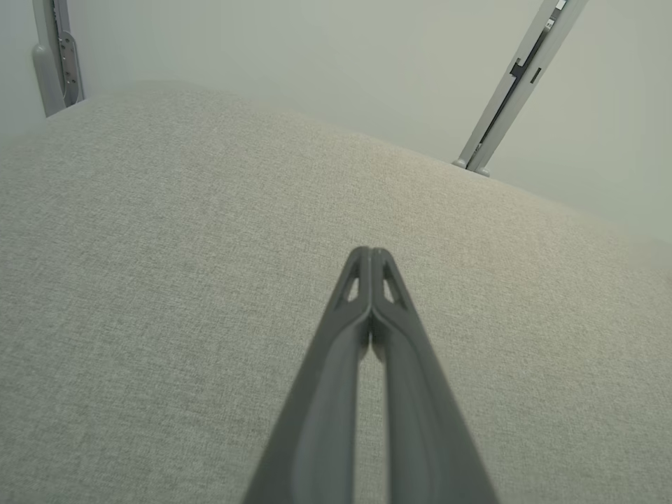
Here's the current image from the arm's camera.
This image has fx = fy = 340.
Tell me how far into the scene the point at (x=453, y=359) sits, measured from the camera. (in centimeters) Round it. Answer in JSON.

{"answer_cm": 25}

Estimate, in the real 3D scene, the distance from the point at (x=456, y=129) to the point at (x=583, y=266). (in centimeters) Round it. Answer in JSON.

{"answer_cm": 56}

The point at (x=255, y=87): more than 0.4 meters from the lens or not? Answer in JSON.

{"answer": true}

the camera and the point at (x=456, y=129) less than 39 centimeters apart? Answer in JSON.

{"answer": false}

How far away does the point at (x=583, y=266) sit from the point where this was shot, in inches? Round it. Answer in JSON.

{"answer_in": 15}

